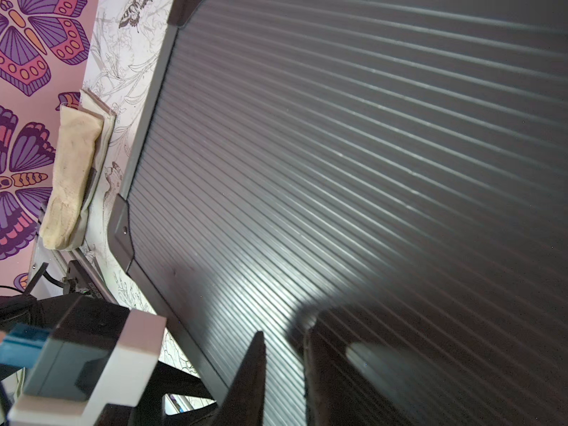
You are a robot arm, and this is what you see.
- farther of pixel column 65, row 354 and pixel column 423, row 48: Pixel column 65, row 354.
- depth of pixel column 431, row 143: 3.1 inches.
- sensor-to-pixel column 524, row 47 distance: 2.6 inches.
